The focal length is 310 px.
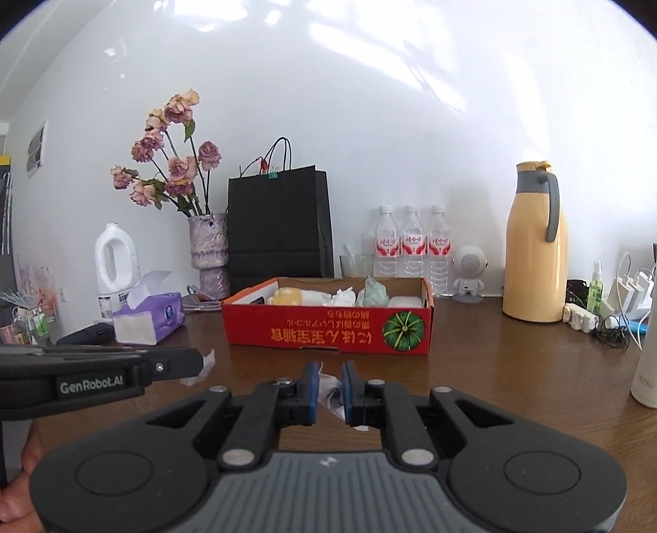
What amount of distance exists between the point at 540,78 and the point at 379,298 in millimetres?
784

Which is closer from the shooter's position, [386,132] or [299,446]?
[299,446]

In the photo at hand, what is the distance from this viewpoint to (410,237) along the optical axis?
69.7 cm

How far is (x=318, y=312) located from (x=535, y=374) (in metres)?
0.315

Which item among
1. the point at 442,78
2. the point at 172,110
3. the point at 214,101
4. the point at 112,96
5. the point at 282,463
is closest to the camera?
the point at 282,463

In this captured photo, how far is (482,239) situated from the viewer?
69.8cm

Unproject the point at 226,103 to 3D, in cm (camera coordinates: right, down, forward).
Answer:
(-32.1, -59.8, 77.8)

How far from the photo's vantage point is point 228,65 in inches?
29.27

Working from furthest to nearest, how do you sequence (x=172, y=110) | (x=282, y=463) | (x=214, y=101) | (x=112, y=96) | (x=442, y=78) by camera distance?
(x=112, y=96)
(x=214, y=101)
(x=442, y=78)
(x=172, y=110)
(x=282, y=463)

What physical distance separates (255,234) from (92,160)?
1.045 metres

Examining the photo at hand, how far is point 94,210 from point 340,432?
1.406 meters

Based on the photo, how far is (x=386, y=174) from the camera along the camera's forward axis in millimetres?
724

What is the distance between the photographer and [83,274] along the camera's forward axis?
114.4 cm

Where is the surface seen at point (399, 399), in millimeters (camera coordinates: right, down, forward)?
(21, 31, 86)

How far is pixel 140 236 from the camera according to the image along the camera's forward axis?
97.7cm

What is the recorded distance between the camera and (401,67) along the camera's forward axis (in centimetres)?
63.5

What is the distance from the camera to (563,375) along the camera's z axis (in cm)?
30.4

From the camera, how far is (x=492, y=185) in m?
0.658

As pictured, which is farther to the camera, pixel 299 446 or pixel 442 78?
pixel 442 78

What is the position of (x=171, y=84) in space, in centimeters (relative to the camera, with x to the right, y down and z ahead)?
(-57.7, -77.2, 80.5)

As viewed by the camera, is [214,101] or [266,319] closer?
[266,319]

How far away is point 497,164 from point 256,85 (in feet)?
2.373

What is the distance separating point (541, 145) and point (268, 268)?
79.6 cm
